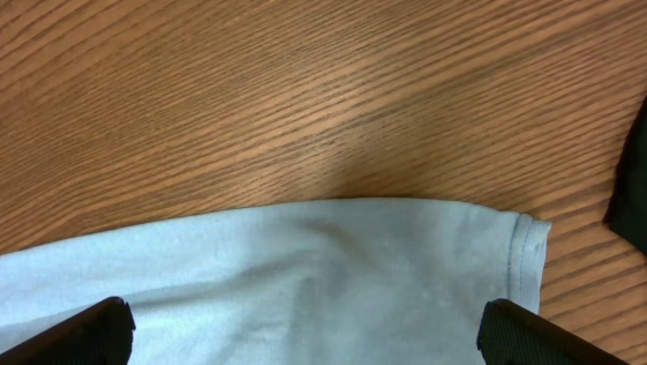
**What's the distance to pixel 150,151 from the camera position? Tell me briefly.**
Somewhere near 23.2 centimeters.

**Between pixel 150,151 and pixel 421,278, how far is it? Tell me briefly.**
Approximately 18.3 centimeters.

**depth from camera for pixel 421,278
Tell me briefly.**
Depth: 22.1 centimeters.

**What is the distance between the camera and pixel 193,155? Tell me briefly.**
23.0 centimeters or so.

